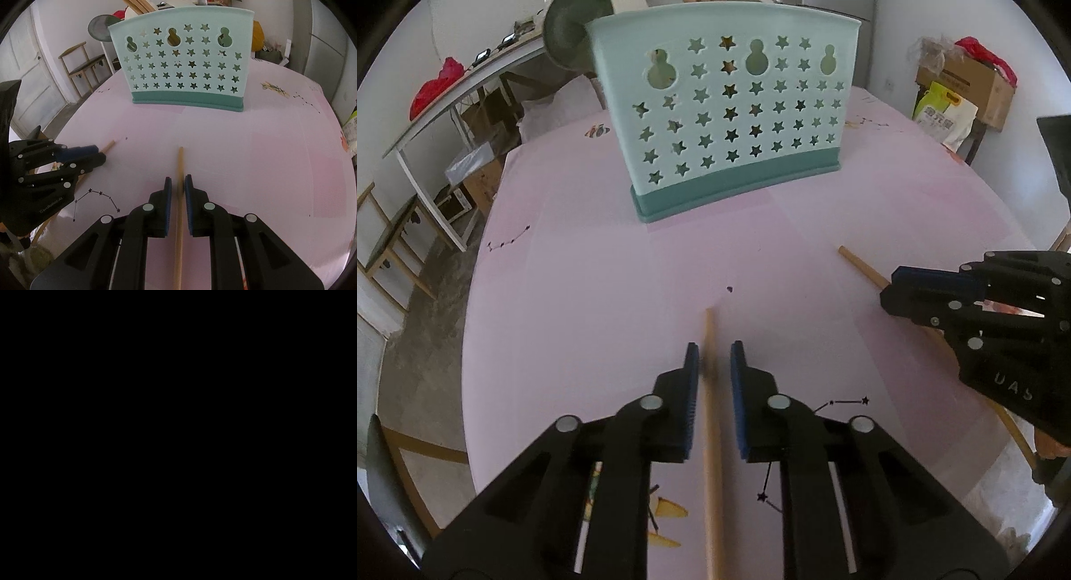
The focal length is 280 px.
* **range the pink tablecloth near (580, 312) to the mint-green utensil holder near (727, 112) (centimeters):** 15.3
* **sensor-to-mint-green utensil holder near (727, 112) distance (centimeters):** 14.8
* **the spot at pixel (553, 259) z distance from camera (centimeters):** 17.7
